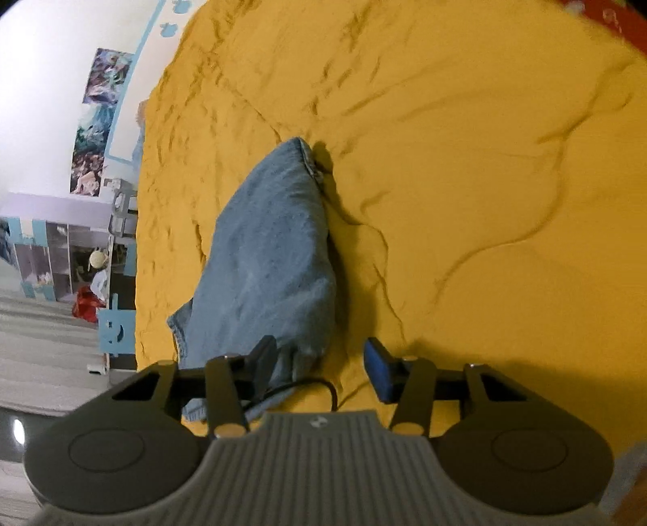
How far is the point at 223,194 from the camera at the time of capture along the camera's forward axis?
59.6cm

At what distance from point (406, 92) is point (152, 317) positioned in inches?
45.93

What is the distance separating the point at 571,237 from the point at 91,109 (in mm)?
2540

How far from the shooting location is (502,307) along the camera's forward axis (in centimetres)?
15.9

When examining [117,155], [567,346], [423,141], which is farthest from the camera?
[117,155]

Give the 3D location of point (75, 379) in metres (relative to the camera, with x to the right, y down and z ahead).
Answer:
(-2.620, 1.133, 2.264)

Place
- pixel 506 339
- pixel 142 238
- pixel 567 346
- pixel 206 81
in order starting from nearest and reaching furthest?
pixel 567 346, pixel 506 339, pixel 206 81, pixel 142 238

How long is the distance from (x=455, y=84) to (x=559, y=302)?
172 millimetres

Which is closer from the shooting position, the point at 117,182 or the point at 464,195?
the point at 464,195

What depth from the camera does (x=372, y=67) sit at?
0.256 m

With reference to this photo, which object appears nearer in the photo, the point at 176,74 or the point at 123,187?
the point at 176,74

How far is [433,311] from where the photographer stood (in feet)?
0.631

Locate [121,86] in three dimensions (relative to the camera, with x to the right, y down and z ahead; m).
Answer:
(-1.383, -1.291, 1.443)

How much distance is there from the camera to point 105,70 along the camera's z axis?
128.9cm

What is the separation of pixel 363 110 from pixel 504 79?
14.2cm

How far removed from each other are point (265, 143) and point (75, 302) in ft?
11.497

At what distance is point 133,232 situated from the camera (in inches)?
83.46

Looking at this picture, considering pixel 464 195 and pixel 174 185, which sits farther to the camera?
pixel 174 185

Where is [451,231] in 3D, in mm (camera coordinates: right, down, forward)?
(85, -27, 184)

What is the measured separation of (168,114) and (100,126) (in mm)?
973

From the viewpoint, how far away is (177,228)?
915mm

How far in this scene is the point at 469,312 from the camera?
0.573 ft

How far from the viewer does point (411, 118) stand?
0.700ft
